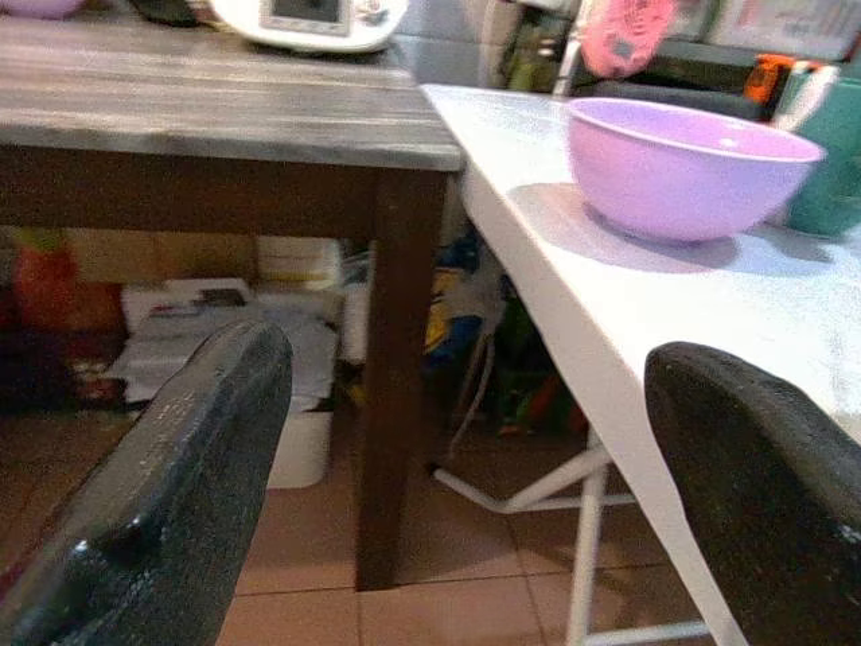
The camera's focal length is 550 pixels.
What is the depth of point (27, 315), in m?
0.967
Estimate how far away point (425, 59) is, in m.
1.034
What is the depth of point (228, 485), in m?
0.071
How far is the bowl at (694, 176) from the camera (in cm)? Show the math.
True size ≈ 12.2 cm
Edge pixels: (570, 159), (795, 191)
Size in pixels = √((795 - 570)² + (191 - 159)²) = 227 px
Depth = focal length · true size / size in pixels = 550 · 12.2 / 227 = 29.6 cm
